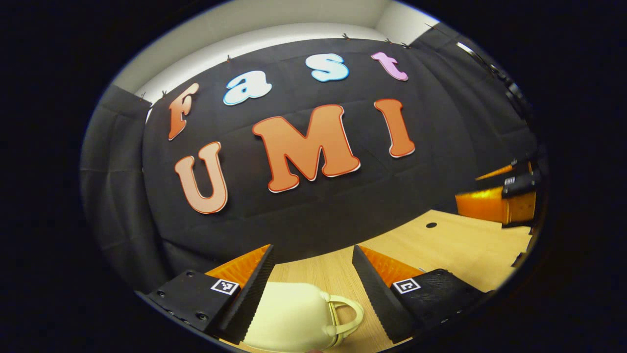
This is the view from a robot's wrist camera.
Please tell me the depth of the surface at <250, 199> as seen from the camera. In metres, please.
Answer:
0.616
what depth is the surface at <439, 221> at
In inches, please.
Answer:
20.6
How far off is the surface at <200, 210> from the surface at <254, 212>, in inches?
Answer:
11.2
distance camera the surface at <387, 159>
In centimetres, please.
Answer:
65.1
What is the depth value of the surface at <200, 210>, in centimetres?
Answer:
58.7
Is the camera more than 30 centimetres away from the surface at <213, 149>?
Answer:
Yes
